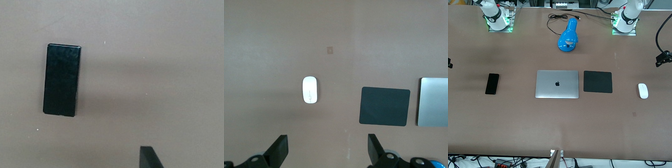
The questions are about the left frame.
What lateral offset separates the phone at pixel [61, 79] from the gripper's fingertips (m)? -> 0.039 m to the left
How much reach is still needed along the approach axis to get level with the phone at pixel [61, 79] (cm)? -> around 36.7 cm
